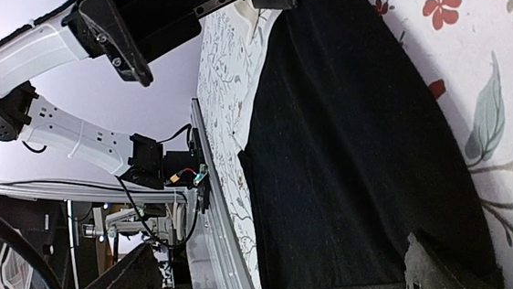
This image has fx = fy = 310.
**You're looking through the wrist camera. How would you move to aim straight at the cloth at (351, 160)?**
right 3.0 centimeters, up 0.8 centimeters

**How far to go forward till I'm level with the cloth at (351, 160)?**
4.6 centimeters

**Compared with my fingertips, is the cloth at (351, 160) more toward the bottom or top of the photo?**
top

